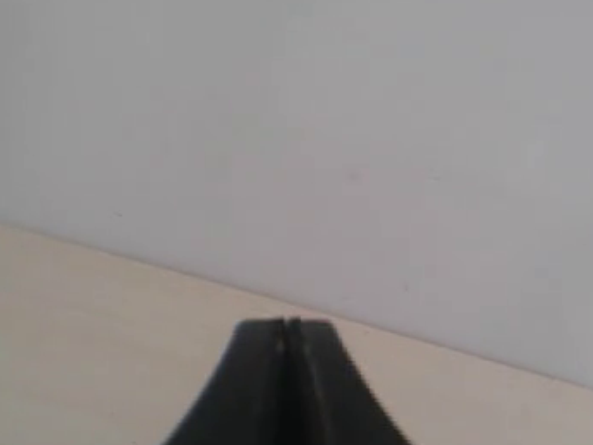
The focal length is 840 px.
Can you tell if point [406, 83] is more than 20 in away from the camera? Yes.
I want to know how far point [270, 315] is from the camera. Estimated at 28 in.
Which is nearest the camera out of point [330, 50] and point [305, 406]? Looks like point [305, 406].
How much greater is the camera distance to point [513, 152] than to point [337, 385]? 23 in behind.
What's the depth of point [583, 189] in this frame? About 28 in from the camera.
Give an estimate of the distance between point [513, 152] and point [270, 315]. It's about 9 in.
